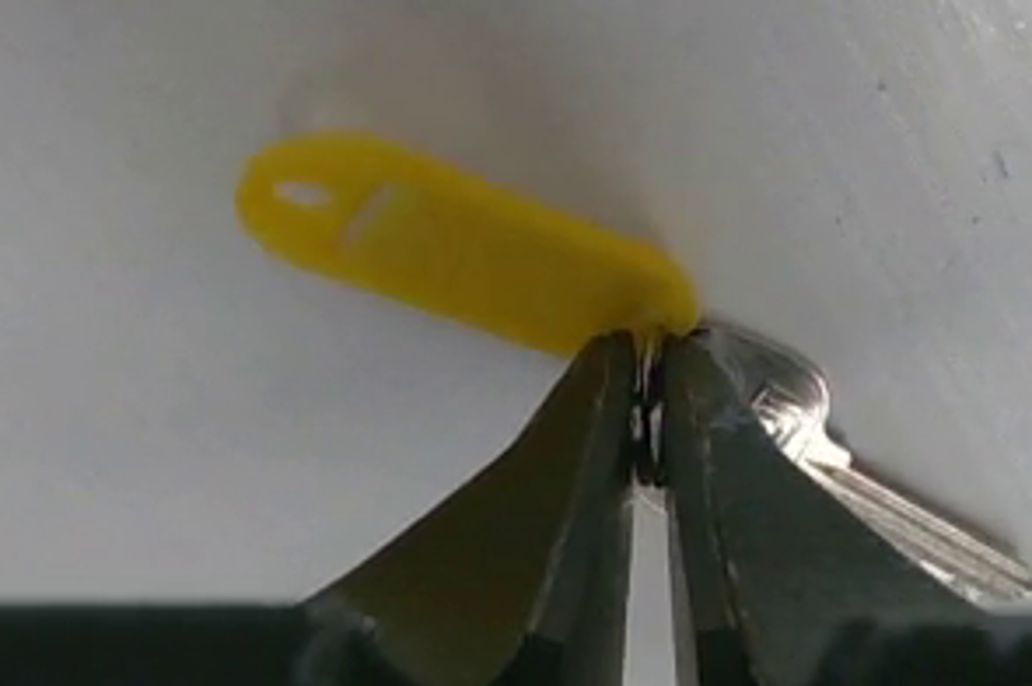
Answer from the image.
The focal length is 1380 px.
**Question:** Sanity check: how long is the yellow-tagged key really?
A. 4.8 centimeters
B. 15.6 centimeters
C. 7.1 centimeters
D. 10.6 centimeters
**Answer:** A

**Question:** Need depth of the yellow-tagged key from the camera.
A. 14.0 centimeters
B. 21.9 centimeters
**Answer:** A

